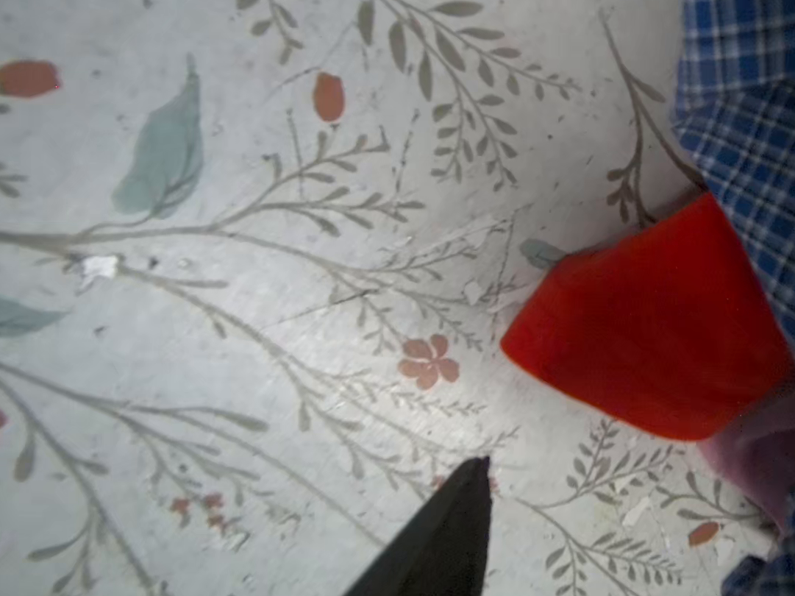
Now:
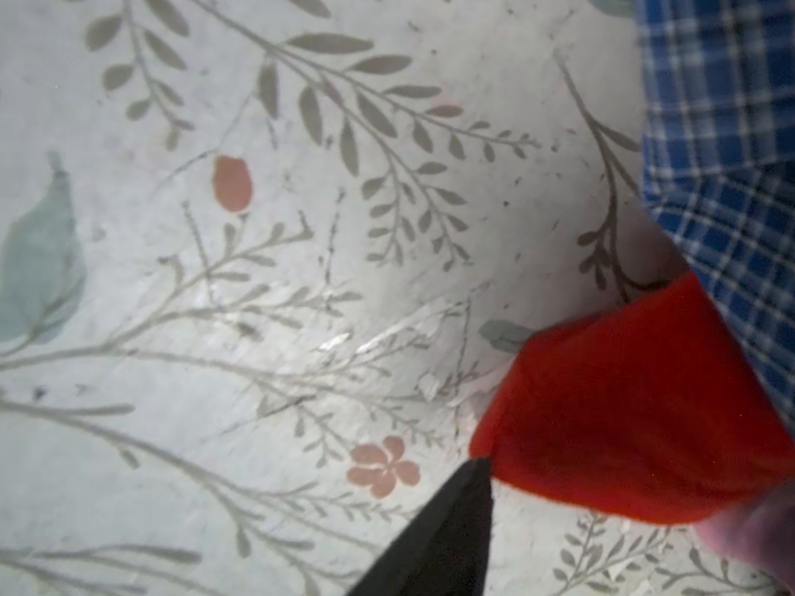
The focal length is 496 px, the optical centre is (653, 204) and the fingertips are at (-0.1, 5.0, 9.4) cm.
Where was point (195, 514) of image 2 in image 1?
[267, 386]
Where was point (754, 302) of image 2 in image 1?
[757, 204]
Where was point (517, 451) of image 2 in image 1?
[542, 360]
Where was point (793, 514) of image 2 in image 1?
[785, 441]
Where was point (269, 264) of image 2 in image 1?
[351, 170]
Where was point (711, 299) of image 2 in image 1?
[721, 204]
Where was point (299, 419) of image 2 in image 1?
[362, 309]
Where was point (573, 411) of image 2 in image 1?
[594, 324]
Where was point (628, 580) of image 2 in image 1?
[631, 494]
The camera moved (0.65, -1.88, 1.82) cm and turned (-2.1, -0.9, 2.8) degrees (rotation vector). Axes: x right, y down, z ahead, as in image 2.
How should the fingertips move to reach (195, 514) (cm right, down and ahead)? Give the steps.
Same point in image 1: (267, 386)
Lens distortion: small
With the camera's turn undone = (267, 386) rotated by (2.1, 0.9, -2.8) degrees = (293, 382)
Shift in y = 382 − 514 = -132 px
Pixels from centre = 382 − 204 = 178 px
Depth = (focal length × move down − pixels from centre × move ahead) / shift = (496 × (-1.88) − 178 × 1.82) / (-132) = (-932.48 − 323.96) / (-132) = -1256.44 / (-132) = 9.5 cm
Right of the camera ≈ -8.9 cm
Down from the camera ≈ 5.6 cm
From the fingertips = (right, down, depth) − fingertips = (-8.9, 5.6, 9.5) − (-0.1, 5.0, 9.4) = (-8.8, 0.6, 0.1) cm
If I closed now, would that point be between the fingertips? no
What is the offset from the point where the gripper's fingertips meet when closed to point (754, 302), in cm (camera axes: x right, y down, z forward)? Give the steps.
Same point in image 1: (757, 204)
Lens distortion: small
With the camera's turn undone = (757, 204) rotated by (2.1, 0.9, -2.8) degrees = (765, 180)
Shift in y = 180 − 302 = -122 px
Pixels from centre = 180 − 204 = -24 px
Depth = (focal length × move down − pixels from centre × move ahead) / shift = (496 × (-1.88) − (-24) × 1.82) / (-122) = (-932.48 − (-43.68)) / (-122) = -888.8 / (-122) = 7.3 cm
Right of the camera = (x − centre x) × depth / focal length = (754 − 653) × 7.3 / 496 = 1.5 cm
Down from the camera = (y − centre y) × depth / focal length = (302 − 204) × 7.3 / 496 = 1.4 cm
From the fingertips = (right, down, depth) − fingertips = (1.5, 1.4, 7.3) − (-0.1, 5.0, 9.4) = (1.6, -3.6, -2.1) cm
If I closed now, would that point be between the fingertips? no
